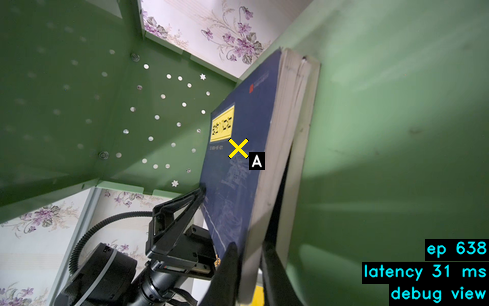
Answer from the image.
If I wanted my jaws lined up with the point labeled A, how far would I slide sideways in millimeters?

Roughly 5 millimeters left for the point labeled A.

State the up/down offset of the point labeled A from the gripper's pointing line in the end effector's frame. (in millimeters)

About 33 millimeters up.

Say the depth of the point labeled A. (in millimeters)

I'd say 126 millimeters.

